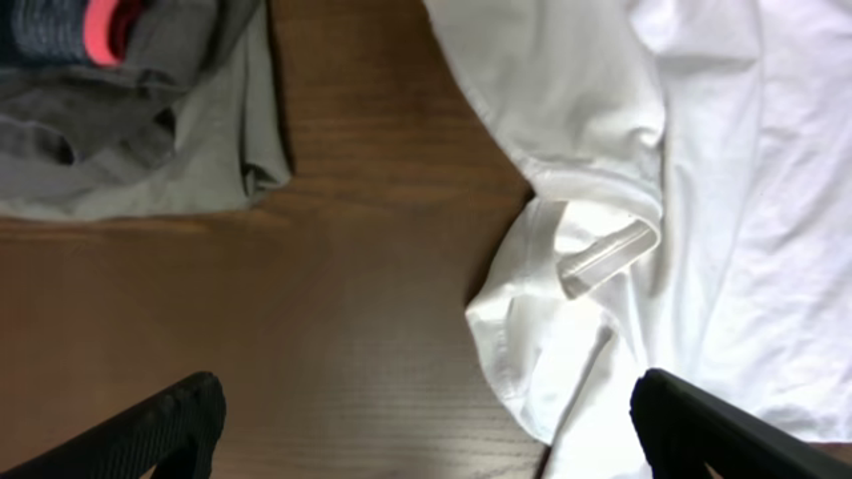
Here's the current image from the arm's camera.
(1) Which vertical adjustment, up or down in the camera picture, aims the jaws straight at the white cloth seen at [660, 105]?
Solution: Up
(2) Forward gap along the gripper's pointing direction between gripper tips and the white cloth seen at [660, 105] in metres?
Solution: 0.196 m
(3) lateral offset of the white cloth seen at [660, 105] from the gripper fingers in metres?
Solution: 0.139 m to the right
